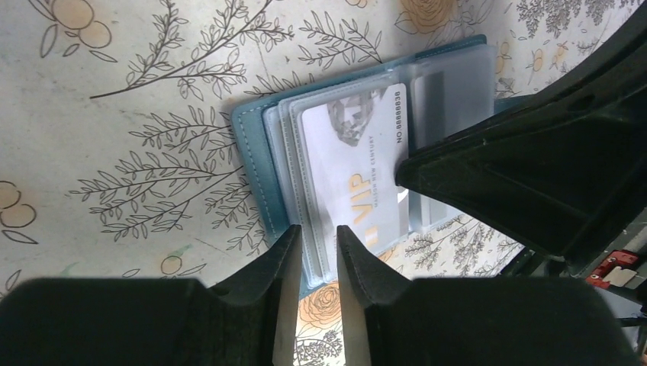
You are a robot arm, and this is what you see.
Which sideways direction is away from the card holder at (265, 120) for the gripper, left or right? Right
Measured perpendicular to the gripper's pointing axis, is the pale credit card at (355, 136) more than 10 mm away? Yes
